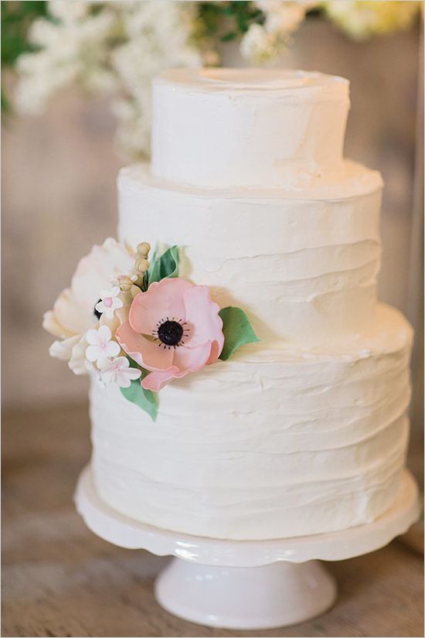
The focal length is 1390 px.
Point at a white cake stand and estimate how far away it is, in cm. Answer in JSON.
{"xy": [246, 564], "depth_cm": 105.8}
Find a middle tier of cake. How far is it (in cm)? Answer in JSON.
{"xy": [271, 247], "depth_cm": 105.0}
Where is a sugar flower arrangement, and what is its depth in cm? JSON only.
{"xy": [141, 322], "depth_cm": 104.8}
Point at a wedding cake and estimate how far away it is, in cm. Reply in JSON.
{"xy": [296, 308], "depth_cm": 106.7}
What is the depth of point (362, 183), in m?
1.095
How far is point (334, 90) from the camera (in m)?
1.083
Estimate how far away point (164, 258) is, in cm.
106.7
